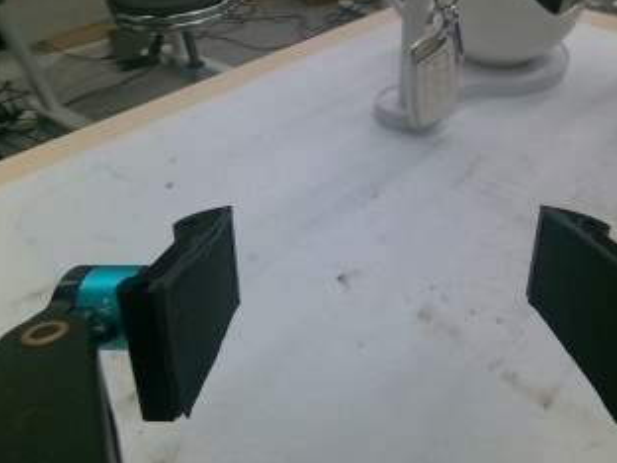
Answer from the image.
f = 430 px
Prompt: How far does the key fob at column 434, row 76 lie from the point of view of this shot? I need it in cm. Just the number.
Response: 31.8

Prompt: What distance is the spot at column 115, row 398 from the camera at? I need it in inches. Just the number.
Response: 8.3

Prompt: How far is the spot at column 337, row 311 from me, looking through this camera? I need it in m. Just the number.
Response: 0.234

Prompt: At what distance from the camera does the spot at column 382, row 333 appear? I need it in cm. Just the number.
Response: 22.2

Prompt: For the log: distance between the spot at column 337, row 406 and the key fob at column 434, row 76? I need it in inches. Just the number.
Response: 9.7

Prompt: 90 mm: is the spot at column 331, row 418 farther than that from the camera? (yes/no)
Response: Yes

